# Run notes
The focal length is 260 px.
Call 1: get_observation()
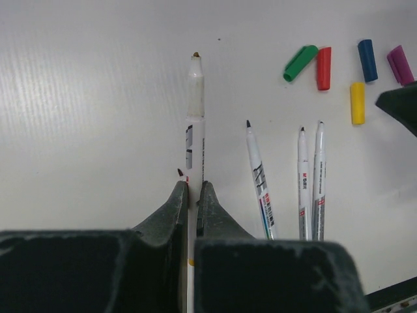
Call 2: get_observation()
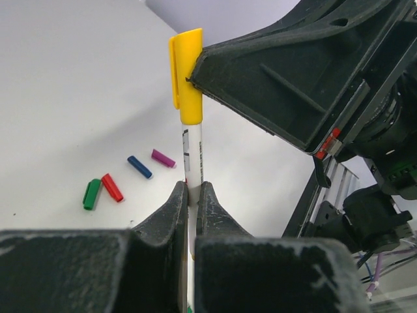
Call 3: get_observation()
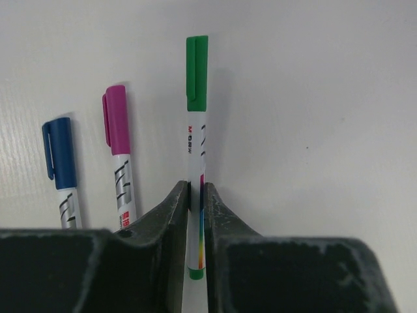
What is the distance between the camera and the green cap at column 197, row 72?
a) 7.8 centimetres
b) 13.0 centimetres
b

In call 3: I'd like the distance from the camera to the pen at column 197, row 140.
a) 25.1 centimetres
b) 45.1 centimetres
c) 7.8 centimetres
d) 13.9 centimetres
d

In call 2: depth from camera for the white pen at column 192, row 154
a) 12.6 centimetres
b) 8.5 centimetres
a

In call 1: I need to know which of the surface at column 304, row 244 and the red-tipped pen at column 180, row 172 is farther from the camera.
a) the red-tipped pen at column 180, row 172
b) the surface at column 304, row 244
a

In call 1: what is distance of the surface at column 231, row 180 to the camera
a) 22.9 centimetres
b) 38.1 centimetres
a

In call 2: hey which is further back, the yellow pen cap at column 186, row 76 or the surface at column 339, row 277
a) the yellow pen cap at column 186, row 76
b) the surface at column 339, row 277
a

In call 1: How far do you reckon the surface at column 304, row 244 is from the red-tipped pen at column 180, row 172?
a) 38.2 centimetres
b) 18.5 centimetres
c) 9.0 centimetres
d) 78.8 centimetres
b

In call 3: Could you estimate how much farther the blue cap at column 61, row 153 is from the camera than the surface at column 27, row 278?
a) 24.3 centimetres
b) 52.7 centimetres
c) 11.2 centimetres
c

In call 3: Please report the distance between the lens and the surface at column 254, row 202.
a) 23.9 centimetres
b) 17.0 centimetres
b

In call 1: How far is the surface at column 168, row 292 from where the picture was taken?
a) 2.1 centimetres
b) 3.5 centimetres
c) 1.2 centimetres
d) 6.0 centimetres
d

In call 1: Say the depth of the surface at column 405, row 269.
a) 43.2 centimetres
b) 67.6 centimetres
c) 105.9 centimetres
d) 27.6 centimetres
d

